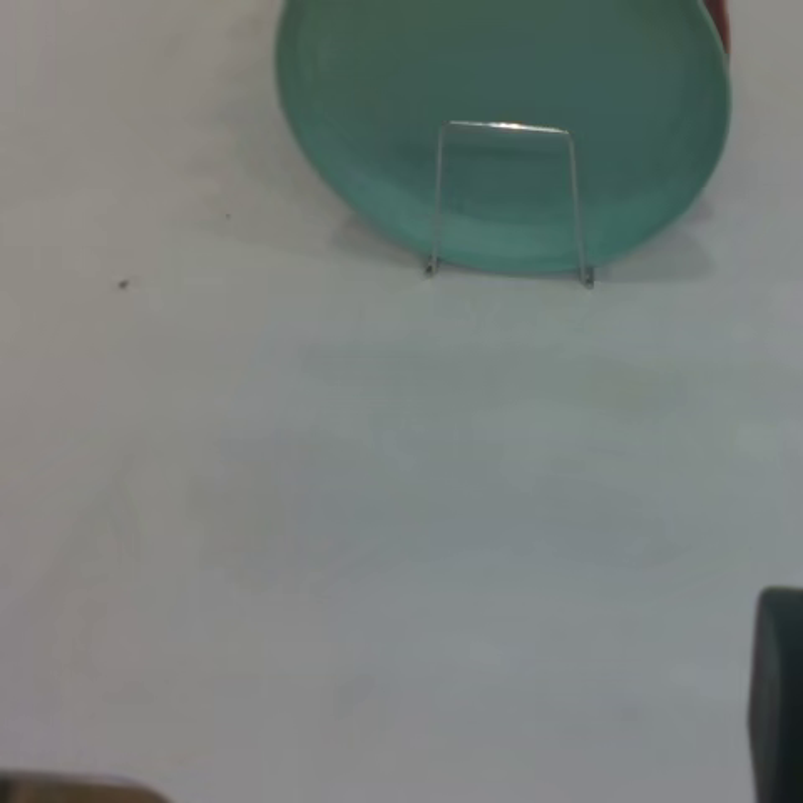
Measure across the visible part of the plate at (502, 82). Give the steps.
Physical size ≈ 20.6 cm
Edge pixels: (298, 143), (723, 143)
Apparent size = 723 − 298 = 425 px
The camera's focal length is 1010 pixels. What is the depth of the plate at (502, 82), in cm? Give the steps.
Depth = focal length × physical size / apparent size = 1010 × 20.6 / 425 = 49.0 cm
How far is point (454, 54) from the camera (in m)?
0.496
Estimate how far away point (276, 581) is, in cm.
45.0
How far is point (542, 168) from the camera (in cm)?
52.5
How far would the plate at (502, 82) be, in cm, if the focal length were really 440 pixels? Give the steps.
Depth = focal length × physical size / apparent size = 440 × 20.6 / 425 = 21.3 cm
